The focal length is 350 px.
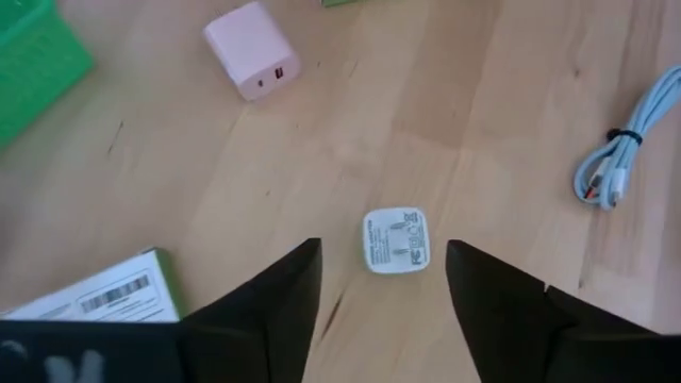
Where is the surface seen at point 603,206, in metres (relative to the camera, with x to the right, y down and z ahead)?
(0.161, 0.008, 0.211)

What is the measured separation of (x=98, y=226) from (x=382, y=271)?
6.50 inches

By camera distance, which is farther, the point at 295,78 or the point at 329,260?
the point at 295,78

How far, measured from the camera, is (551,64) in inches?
9.51

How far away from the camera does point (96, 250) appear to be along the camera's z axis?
195 mm

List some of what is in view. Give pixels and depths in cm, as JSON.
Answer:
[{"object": "small white plug adapter", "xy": [396, 239], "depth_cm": 17.2}, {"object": "pink charger cube", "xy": [253, 49], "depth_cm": 20.2}, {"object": "worktop", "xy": [511, 106], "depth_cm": 23.3}]

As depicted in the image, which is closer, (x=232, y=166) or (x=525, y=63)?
(x=232, y=166)

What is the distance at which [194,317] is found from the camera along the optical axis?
65 mm

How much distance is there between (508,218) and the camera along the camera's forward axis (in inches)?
8.53

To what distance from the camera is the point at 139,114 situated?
8.45 inches

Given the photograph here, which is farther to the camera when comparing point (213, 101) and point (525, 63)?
point (525, 63)

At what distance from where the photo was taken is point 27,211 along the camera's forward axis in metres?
0.197

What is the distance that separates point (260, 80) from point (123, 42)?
0.100m

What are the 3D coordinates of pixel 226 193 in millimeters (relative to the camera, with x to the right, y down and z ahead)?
(-71, -1, 208)

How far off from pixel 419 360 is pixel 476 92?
175 mm

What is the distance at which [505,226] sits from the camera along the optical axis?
21.5 centimetres

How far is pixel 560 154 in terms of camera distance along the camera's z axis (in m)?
0.228

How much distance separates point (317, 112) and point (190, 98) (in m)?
0.081
